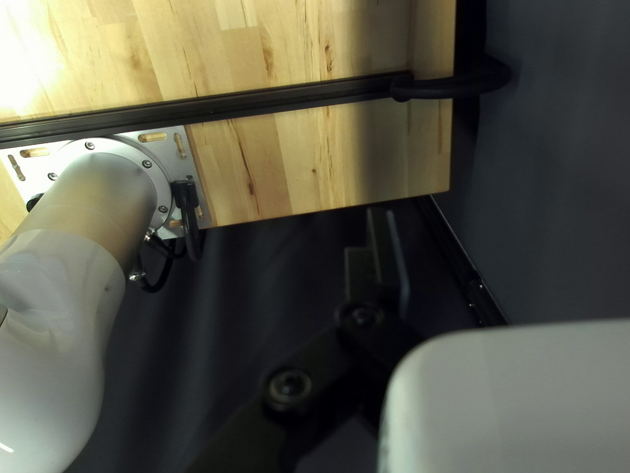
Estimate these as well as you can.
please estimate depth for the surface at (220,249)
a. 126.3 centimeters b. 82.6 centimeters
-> b
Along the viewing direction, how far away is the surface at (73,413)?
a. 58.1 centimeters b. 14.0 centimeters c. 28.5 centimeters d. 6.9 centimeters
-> c
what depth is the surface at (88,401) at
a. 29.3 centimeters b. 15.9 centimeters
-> a
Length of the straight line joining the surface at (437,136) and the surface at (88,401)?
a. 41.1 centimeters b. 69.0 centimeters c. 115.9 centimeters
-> a
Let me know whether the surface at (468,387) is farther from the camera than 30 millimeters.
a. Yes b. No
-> a
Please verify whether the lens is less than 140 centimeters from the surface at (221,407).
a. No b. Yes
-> b
